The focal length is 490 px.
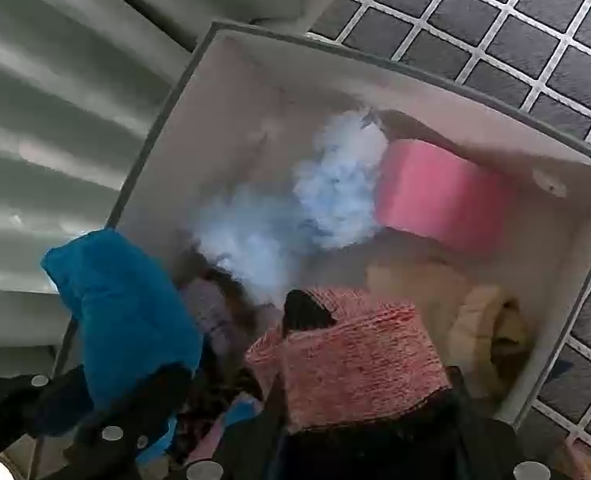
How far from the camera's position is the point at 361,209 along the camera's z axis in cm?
24.5

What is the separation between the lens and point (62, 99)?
2.430ft

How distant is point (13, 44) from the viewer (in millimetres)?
578

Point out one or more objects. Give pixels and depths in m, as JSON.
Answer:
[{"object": "pink knit", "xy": [358, 370], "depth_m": 0.095}]

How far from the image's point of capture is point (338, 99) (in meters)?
0.26

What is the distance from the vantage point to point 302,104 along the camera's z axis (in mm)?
302

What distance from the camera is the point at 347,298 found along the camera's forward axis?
113 millimetres

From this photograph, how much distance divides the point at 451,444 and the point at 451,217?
15.3 cm

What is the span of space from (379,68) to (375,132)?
4.3 cm

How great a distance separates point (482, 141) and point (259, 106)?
5.39 inches

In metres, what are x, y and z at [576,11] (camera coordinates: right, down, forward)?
(0.170, -0.147, 0.246)

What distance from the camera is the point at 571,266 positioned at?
0.640 feet

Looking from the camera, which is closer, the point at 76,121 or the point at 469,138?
the point at 469,138

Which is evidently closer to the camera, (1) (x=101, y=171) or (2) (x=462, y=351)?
(2) (x=462, y=351)

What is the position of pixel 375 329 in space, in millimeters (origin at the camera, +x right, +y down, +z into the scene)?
(17, 19, 101)

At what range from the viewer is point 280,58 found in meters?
0.24

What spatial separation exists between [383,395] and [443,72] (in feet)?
0.79

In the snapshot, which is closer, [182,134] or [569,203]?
[569,203]
